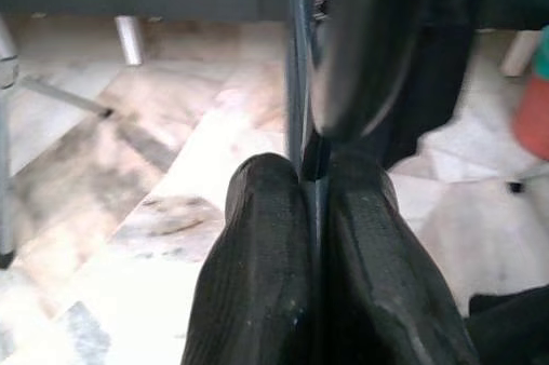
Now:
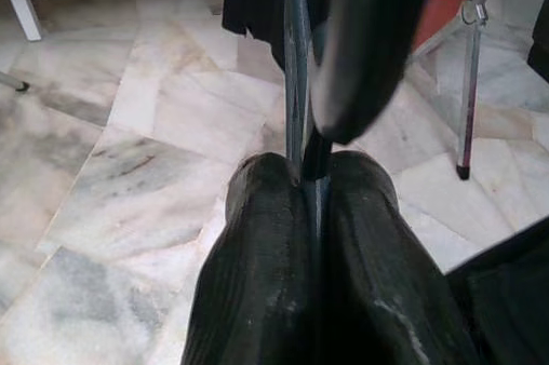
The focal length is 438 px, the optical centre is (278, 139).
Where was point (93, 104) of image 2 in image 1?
[163, 145]
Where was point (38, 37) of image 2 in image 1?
[137, 62]
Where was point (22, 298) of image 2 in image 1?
[24, 349]
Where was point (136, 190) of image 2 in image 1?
[171, 257]
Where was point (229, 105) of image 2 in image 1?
hidden
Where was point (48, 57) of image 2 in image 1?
[139, 85]
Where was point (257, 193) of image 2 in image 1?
on the gripper
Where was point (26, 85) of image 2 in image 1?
[109, 111]
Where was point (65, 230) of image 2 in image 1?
[89, 283]
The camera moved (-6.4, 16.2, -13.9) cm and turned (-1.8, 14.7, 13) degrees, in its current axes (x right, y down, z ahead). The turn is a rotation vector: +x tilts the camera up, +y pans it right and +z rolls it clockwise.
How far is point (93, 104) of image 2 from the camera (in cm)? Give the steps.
Match in image 1: (163, 145)
Lens distortion: small
With the camera's turn undone = (163, 145) rotated by (1.8, -14.7, -13) degrees = (36, 173)
Parallax in y = 173 - 104 = 69 px
Pixels from centre = 173 - 139 = 34 px
Depth = (focal length * move down - pixels from centre * move ahead) / parallax = (438 * 16.2 - 34 * (-13.9)) / 69 = (7095.6 - (-472.6)) / 69 = 7568.2 / 69 = 109.7 cm
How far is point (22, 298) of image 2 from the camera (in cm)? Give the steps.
Match in image 1: (24, 349)
Lens distortion: small
With the camera's turn undone = (24, 349) rotated by (1.8, -14.7, -13) degrees = (-80, 446)
Parallax in y = 446 - 298 = 148 px
Pixels from centre = 446 - 139 = 307 px
Depth = (focal length * move down - pixels from centre * move ahead) / parallax = (438 * 16.2 - 307 * (-13.9)) / 148 = (7095.6 - (-4267.3)) / 148 = 11362.9 / 148 = 76.8 cm
